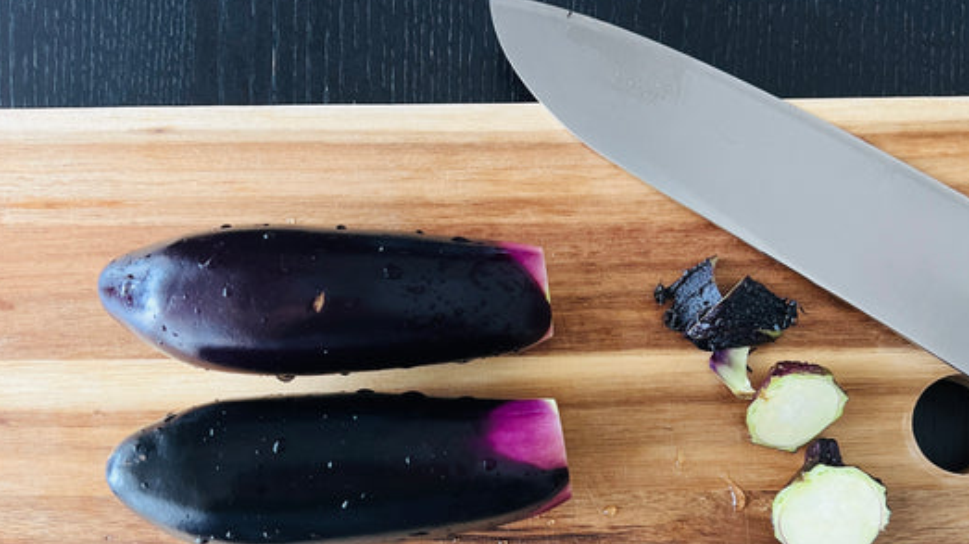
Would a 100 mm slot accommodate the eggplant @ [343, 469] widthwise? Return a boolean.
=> True
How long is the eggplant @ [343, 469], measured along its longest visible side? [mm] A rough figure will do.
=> 152 mm.
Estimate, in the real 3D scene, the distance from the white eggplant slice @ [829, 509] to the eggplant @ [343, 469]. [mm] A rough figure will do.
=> 164 mm.
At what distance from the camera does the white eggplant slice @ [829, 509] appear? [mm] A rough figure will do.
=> 498 mm.
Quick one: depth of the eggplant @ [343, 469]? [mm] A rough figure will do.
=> 483 mm.
